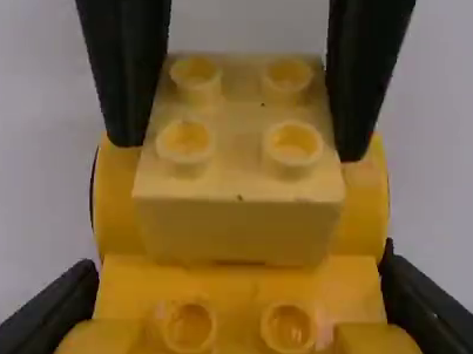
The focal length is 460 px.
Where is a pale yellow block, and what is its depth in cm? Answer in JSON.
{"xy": [240, 213], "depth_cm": 6.9}
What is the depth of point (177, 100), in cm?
8.1
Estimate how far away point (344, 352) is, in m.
0.069
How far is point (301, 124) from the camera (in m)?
0.072
